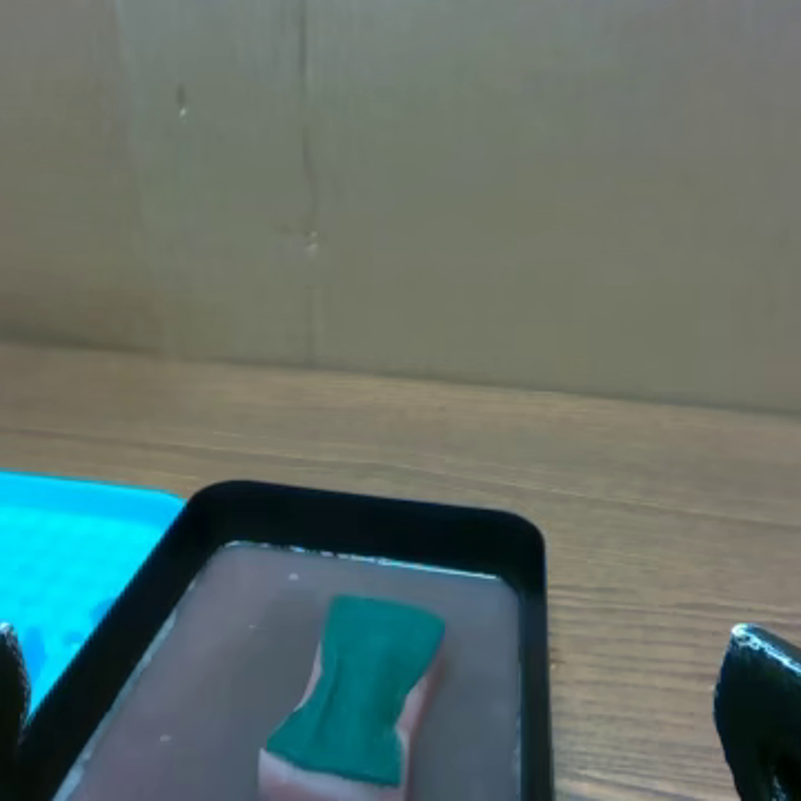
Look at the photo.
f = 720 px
Input: How much lateral travel brings the tool tip in line with the green sponge?
Output: The arm's lateral step to align the jaws with the green sponge is 1.2 centimeters left.
Input: Camera-to-green sponge range?
Output: Along the camera's viewing axis, the green sponge is 26.5 centimeters out.
Input: Give the up/down error between the gripper's forward axis and the green sponge, measured in the wrist camera view.
Output: The TCP, moving up or down in the tool frame to center on the green sponge, needs to go 15.3 centimeters down.
